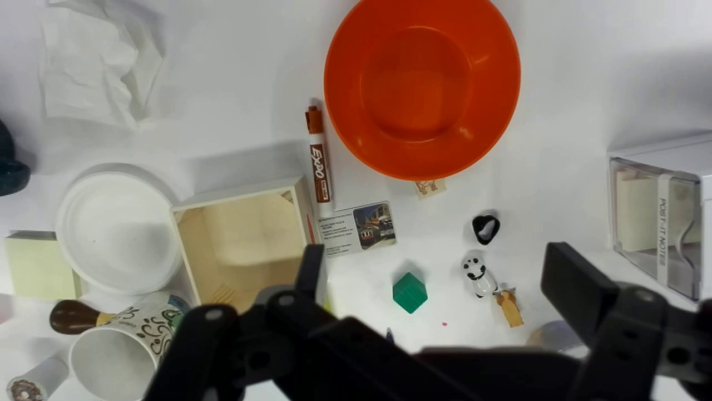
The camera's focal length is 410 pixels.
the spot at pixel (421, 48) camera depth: 0.42 metres
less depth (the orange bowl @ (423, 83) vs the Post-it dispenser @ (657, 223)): the Post-it dispenser
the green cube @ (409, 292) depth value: 0.47 metres
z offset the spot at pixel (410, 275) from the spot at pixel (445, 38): 0.08 metres
